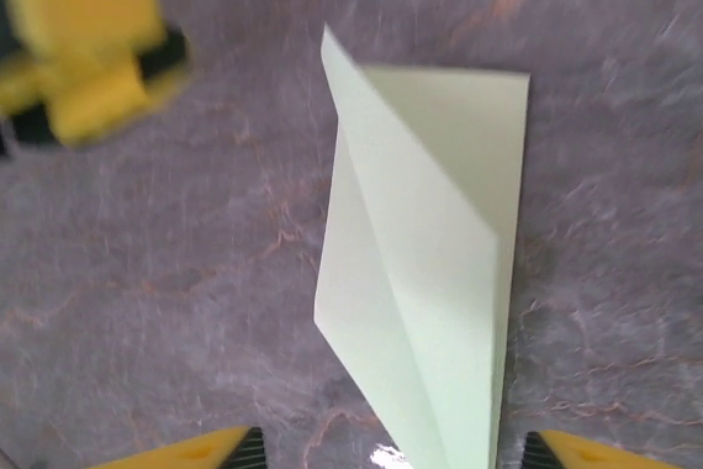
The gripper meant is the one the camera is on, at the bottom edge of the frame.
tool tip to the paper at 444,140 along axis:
0.140 meters
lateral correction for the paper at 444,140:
Right
